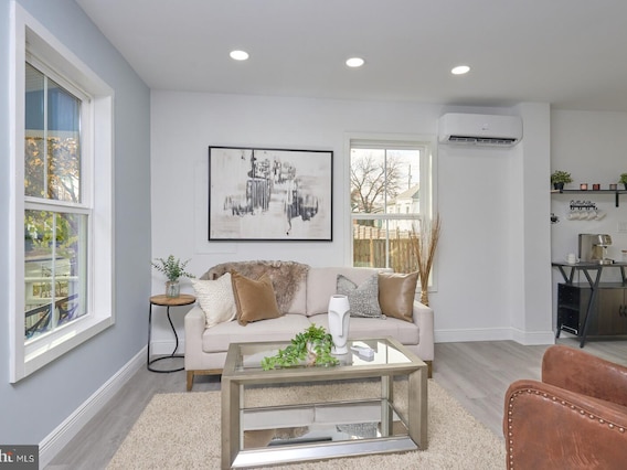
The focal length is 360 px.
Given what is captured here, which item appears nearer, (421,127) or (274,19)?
(274,19)

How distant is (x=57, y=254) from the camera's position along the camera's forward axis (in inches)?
88.3

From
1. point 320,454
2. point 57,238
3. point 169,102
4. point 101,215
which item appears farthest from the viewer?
point 169,102

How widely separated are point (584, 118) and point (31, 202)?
541 centimetres

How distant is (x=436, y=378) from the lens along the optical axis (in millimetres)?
2951

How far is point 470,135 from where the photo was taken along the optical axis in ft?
12.4

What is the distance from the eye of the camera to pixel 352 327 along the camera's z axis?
289 centimetres

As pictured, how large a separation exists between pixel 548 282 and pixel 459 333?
1.11m

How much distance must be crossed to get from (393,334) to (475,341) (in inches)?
64.1

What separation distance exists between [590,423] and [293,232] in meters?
2.91

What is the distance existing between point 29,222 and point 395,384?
270 cm

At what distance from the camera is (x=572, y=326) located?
3.94m

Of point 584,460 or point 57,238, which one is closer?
point 584,460

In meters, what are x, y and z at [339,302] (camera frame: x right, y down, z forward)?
(0.16, 0.41, 2.16)

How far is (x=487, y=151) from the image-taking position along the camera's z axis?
4.06 m

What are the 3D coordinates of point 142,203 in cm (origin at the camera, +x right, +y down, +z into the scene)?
(-160, -29, 337)

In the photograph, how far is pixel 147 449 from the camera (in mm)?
1947

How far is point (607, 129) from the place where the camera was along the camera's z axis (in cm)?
428

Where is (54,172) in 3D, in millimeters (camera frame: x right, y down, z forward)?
(-1588, -383, 2211)

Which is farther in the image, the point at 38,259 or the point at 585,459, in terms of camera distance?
the point at 38,259

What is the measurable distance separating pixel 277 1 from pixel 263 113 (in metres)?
1.57

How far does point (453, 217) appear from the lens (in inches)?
158

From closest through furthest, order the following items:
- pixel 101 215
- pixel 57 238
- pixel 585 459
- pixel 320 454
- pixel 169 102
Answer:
pixel 585 459 < pixel 320 454 < pixel 57 238 < pixel 101 215 < pixel 169 102
